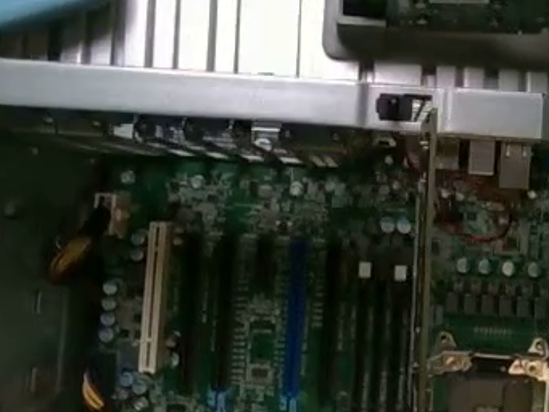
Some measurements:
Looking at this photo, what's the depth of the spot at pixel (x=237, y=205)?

15.2 in

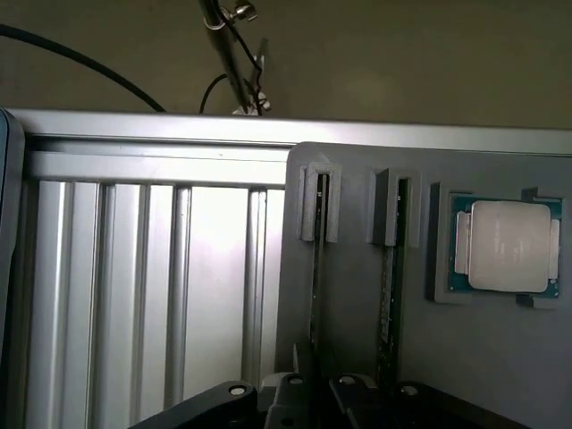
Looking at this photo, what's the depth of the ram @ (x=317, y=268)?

6.5 in

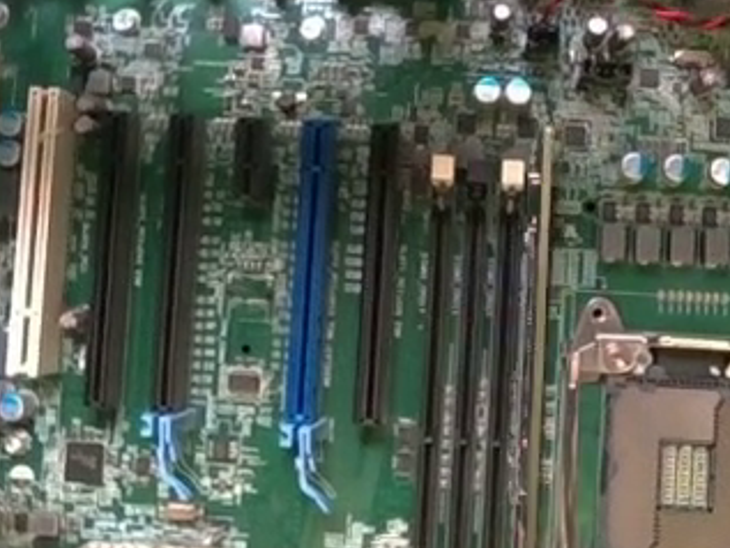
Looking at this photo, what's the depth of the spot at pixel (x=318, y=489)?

11.0 in

